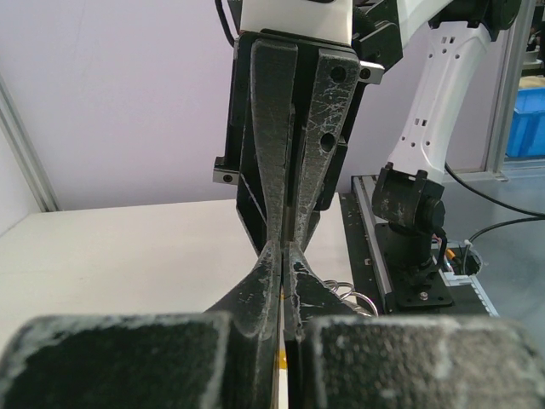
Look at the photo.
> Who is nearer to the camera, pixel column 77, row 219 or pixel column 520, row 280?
pixel column 520, row 280
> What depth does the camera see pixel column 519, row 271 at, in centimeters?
About 50.0 centimetres.
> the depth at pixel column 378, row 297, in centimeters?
About 49.8 centimetres.
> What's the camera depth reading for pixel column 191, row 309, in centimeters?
It's about 51.5 centimetres away.
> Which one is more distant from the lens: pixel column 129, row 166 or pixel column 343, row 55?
Pixel column 129, row 166 is the more distant one.
